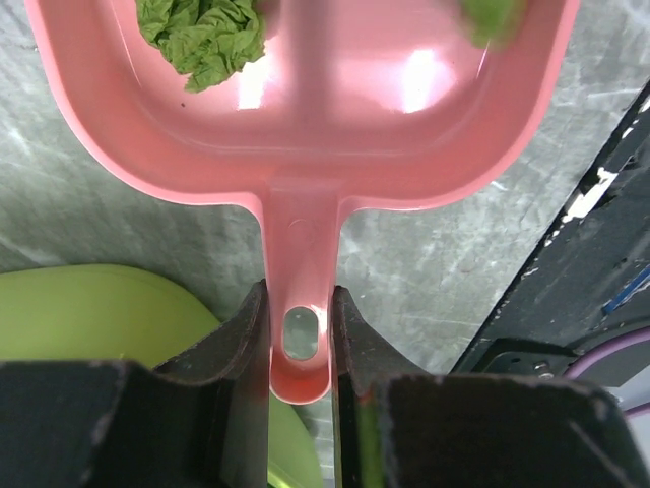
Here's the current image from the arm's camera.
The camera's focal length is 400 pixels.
### Kindly provide the distance between the point at 485,51 and the point at 95,89. Report lengths in centimeters. Just the number.
12.6

### Kindly provide the distance between the point at 200,321 and the point at 637,146. Report lengths in centimeters. Just the number.
21.8

### Kindly provide the distance between the point at 75,399 and the point at 427,239. Report lengths in centimeters. Just the number.
18.4

### How far into the scene is the point at 323,163, counting from the camera? Report lengths in centimeters. Just the number.
14.4

### Determine whether the point at 637,146 is located at a distance greater than 40 cm from the camera. Answer yes or no.
no

### What's the z-distance of the point at 485,51 from the camera? Report lengths in centimeters. Just the number.
13.2

### depth check: the point at 95,89 vs the point at 75,399, which is farther
point at 95,89

### Checking: how far is the point at 427,239 from my camera right now? Report lengths in centimeters. Just the number.
20.0

